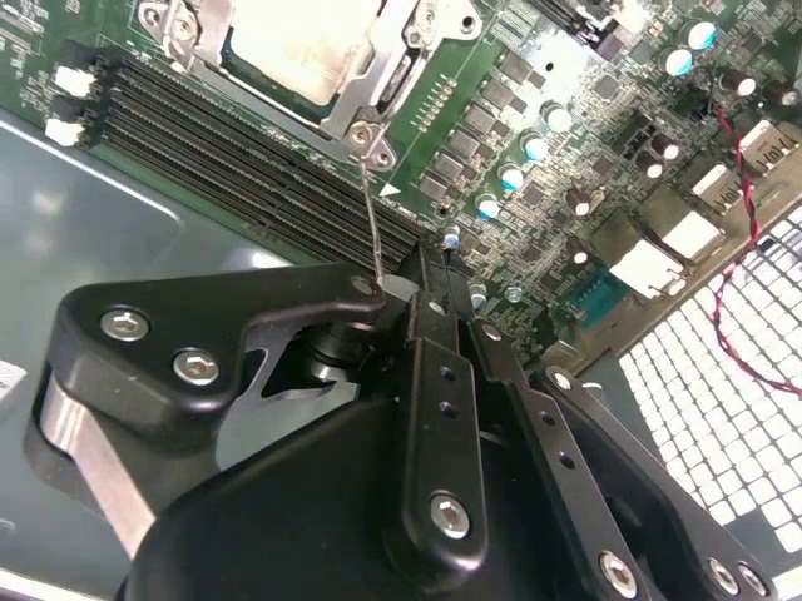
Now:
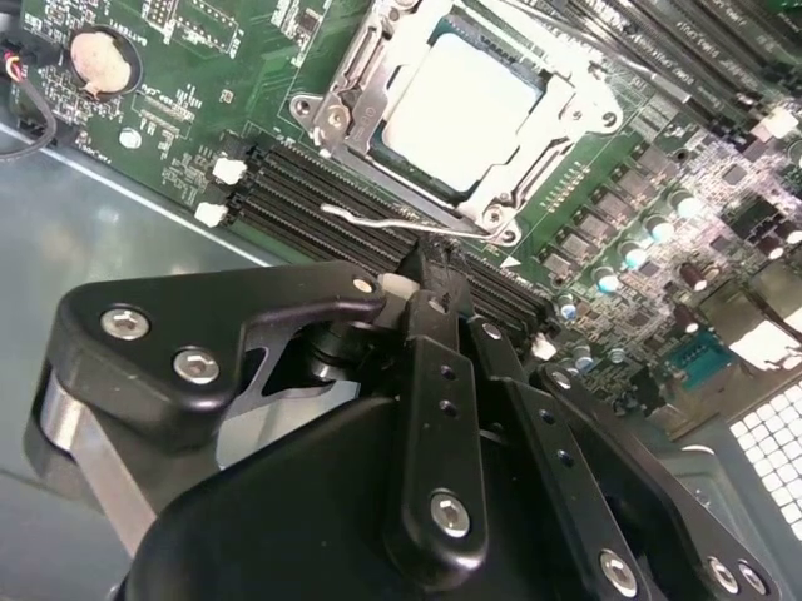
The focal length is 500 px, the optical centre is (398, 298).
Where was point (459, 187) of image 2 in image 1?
[318, 101]
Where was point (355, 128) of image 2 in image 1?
[203, 36]
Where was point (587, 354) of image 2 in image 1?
[481, 293]
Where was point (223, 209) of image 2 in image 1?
[78, 128]
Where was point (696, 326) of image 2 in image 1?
[584, 256]
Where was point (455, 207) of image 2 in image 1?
[319, 125]
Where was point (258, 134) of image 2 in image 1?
[109, 46]
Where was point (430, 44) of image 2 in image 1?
out of view
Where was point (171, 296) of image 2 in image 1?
on the gripper
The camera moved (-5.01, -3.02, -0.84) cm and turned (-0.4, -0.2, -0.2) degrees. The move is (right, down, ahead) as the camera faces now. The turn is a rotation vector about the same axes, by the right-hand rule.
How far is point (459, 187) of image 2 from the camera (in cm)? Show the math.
Match in image 1: (318, 101)
Lens distortion: small
With the camera's turn undone = (318, 101) rotated by (0.4, 0.2, 0.2) degrees = (320, 97)
Shift in x = 320 − 459 = -139 px
Pixels from centre = 320 − 398 = -78 px
Depth = (focal length × move right − pixels from centre × move ahead) ÷ shift = (500 × (-5.01) − (-78) × (-0.84)) ÷ (-139) = (-2505 − 65.52) ÷ (-139) = -2570.52 ÷ (-139) = 18.5 cm
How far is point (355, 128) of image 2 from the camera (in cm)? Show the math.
Match in image 1: (203, 36)
Lens distortion: small
With the camera's turn undone = (203, 36) rotated by (0.4, 0.2, 0.2) degrees = (205, 31)
Shift in x = 205 − 355 = -150 px
Pixels from centre = 205 − 398 = -193 px
Depth = (focal length × move right − pixels from centre × move ahead) ÷ shift = (500 × (-5.01) − (-193) × (-0.84)) ÷ (-150) = (-2505 − 162.12) ÷ (-150) = -2667.12 ÷ (-150) = 17.8 cm
